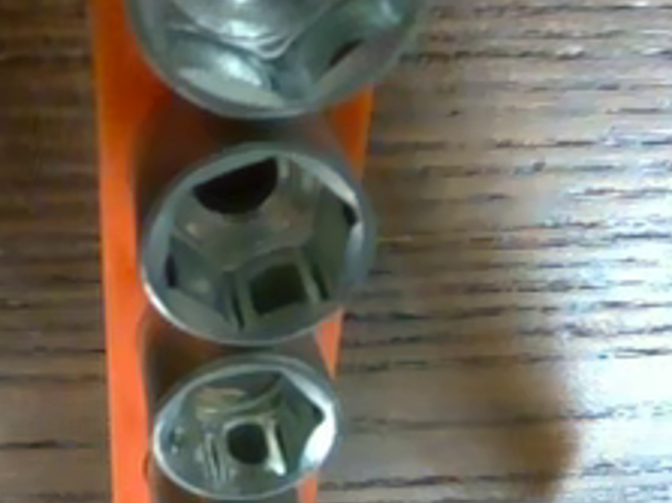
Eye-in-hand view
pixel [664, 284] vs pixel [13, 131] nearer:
pixel [13, 131]
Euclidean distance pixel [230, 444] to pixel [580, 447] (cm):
4.9
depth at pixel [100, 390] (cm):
8.7
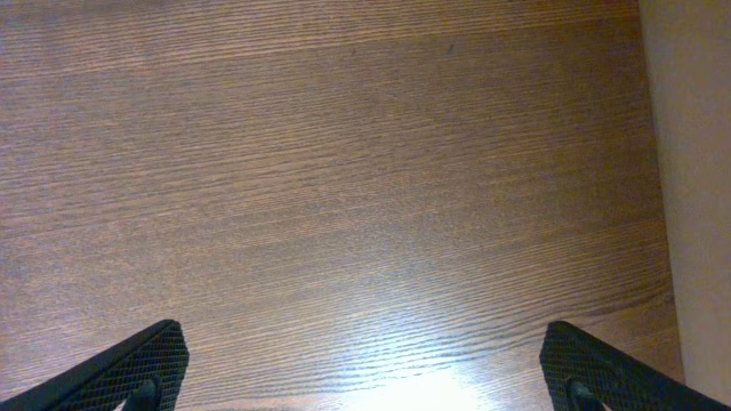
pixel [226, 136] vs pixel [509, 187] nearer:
pixel [226, 136]
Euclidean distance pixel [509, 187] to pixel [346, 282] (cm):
16.0
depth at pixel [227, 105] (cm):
27.2
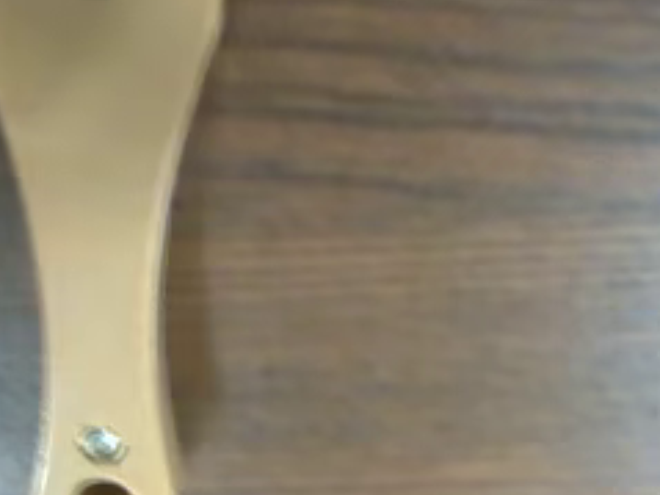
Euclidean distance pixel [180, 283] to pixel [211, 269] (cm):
0.6
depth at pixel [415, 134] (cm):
14.2
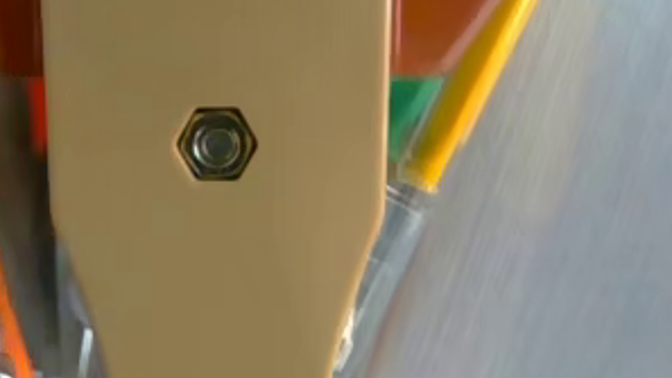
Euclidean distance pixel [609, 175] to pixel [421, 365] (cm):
7.6
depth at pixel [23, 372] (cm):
15.5
